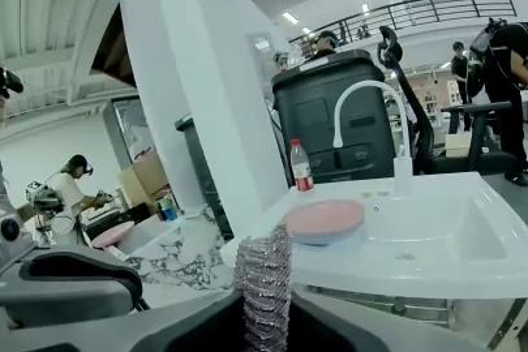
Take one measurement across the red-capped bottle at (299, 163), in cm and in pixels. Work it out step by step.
Actual size ≈ 20.0 cm
Endpoints: (294, 138), (305, 190)
Size in pixels = √((305 - 294)² + (190 - 138)²) = 53 px
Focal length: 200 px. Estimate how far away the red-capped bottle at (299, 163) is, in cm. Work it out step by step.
Distance = focal length · actual size / size in pixels = 200 · 20.0 / 53 = 75.5 cm
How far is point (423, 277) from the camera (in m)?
0.261
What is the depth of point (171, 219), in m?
1.043
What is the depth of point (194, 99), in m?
0.723
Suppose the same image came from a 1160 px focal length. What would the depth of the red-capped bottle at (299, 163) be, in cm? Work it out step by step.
Distance = focal length · actual size / size in pixels = 1160 · 20.0 / 53 = 437.7 cm
